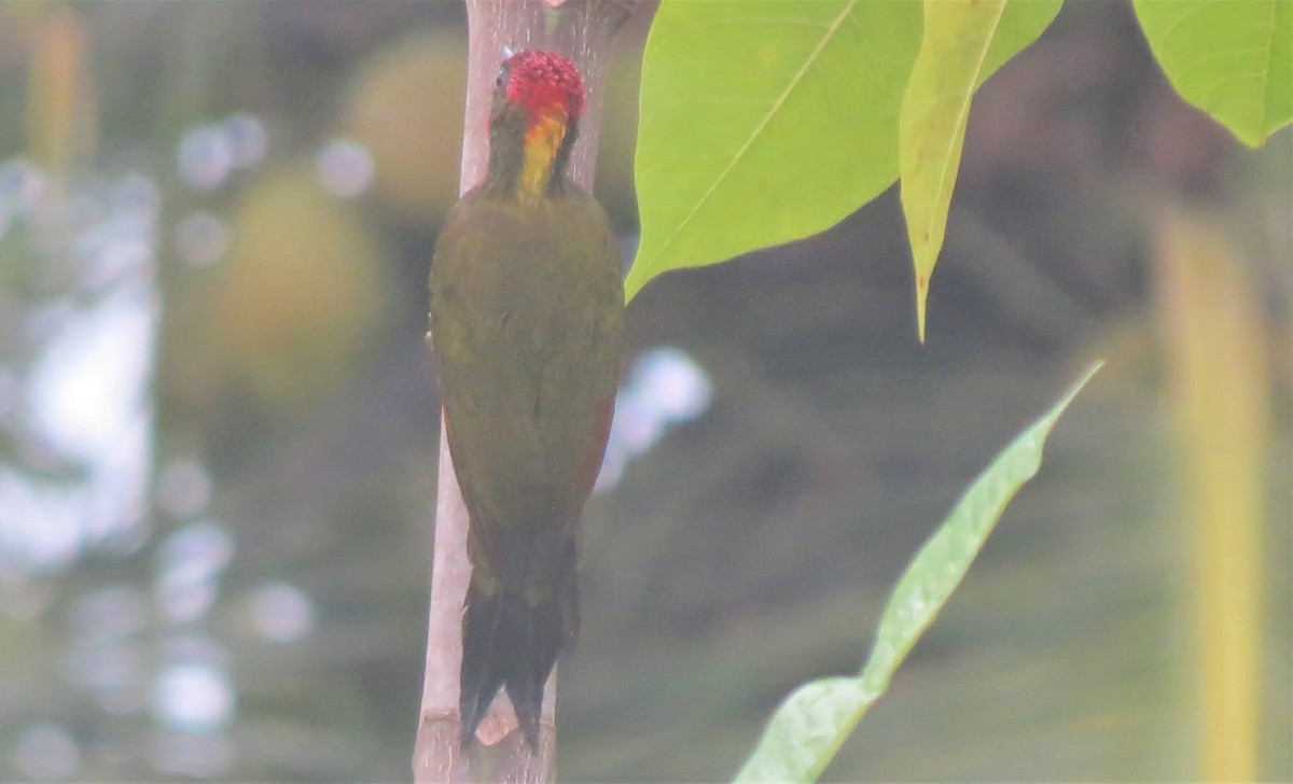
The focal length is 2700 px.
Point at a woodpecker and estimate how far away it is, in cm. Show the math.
Location: (528, 381)
Edges: (523, 732), (538, 51)
Apparent size = √((538 - 523)² + (732 - 51)²) = 681 px
Actual size ≈ 22.0 cm
Distance from the camera = focal length × actual size / apparent size = 2700 × 22.0 / 681 = 87.2 cm
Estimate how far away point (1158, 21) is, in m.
0.723
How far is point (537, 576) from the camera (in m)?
0.871
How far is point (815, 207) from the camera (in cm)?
74.7
